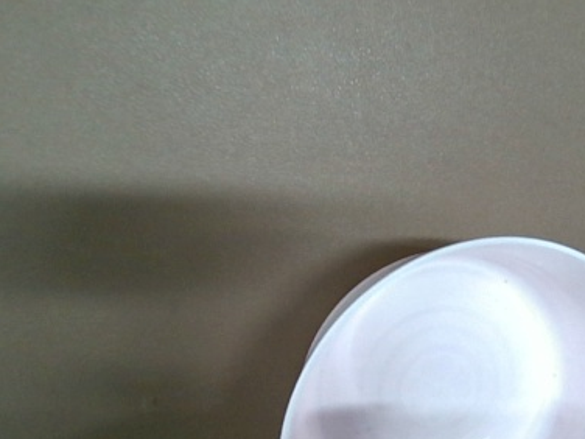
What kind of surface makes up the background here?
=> It is a plain, brownish-grey surface with a slight sheen.
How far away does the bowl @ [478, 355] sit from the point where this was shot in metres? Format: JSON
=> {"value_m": 0.207}
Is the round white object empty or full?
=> It looks empty.
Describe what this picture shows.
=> A round white bowl-like container sits at the lower right of a plain brownish-grey surface, with soft shadows to its left.
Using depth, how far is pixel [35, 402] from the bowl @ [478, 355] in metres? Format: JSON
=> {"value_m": 0.145}
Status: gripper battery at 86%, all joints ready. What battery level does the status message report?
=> 86%
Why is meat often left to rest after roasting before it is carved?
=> Resting helps the meat hold on to its juices when it is cut.
